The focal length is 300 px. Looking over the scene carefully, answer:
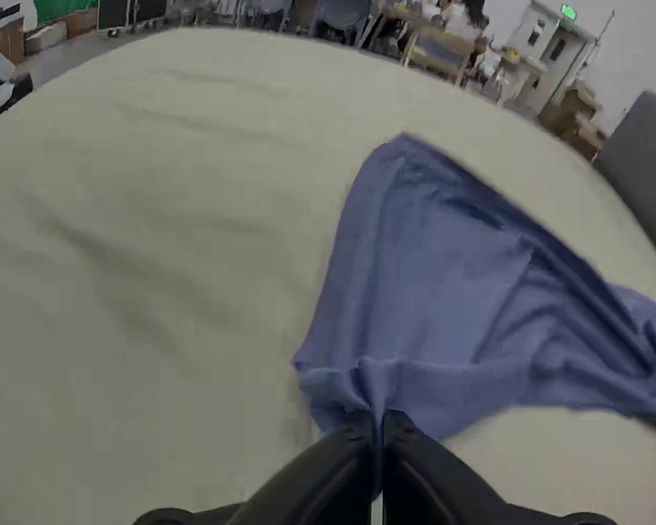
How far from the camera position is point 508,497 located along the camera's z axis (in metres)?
0.142

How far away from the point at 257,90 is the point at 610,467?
29.26 inches

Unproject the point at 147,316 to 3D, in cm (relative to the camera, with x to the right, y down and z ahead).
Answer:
(-13.5, 3.6, 19.7)

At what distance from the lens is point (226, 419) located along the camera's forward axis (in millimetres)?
165

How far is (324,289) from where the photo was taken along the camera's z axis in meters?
0.239

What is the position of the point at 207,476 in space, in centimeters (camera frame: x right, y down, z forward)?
(-7.7, 12.2, 13.9)

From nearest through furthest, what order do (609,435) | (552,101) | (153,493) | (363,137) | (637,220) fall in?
(153,493) < (609,435) < (363,137) < (637,220) < (552,101)

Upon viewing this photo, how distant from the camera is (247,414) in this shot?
16.9 cm

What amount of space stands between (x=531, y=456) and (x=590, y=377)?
0.413 feet

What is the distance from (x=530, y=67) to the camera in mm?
2100

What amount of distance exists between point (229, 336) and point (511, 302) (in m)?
0.258

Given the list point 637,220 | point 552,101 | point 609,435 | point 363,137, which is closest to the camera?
point 609,435

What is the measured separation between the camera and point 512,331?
23.1 centimetres

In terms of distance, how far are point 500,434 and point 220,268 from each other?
260 millimetres

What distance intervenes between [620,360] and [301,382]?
374mm

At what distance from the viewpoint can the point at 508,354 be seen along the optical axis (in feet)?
0.715

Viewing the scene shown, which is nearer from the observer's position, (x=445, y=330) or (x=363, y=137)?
(x=445, y=330)

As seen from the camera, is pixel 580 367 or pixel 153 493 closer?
pixel 153 493

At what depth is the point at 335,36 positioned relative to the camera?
2.741 m

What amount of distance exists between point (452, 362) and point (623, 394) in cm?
24.3

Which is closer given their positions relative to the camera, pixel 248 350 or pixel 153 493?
pixel 153 493

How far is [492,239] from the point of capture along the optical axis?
318 mm

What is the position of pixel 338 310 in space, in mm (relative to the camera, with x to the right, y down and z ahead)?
(8, 35, 218)
